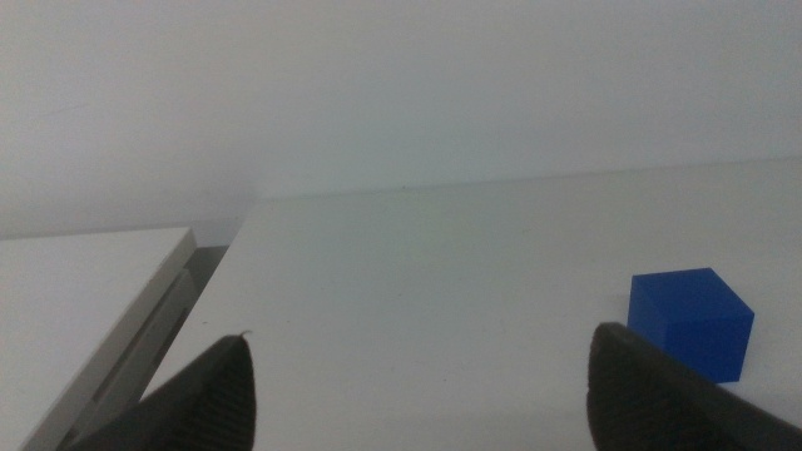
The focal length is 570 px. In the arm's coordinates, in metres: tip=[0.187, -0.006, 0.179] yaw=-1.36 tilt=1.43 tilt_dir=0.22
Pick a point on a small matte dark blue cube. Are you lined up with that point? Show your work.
Small matte dark blue cube: at (692, 317)
Spot straight below the gripper: below the picture
Offset right in the picture ≈ 0.150 m
Offset up in the picture ≈ 0.161 m
Picture right, in the arm's axes = (cos(yaw), sin(yaw)) = (cos(-1.36), sin(-1.36)) = (0.209, -0.978)
Picture up, in the arm's axes = (-sin(yaw), cos(yaw)) = (0.978, 0.209)
Move = offset right × picture right + offset up × picture up = 0.150 × (0.209, -0.978) + 0.161 × (0.978, 0.209) = (0.189, -0.113) m
Target = tip + move = (0.187, -0.006) + (0.189, -0.113) = (0.376, -0.119) m
Distance to move = √(0.189² + (-0.113)²) = 0.220 m
Lined up (within 0.02 m)? 0.220 ≥ 0.02, so no
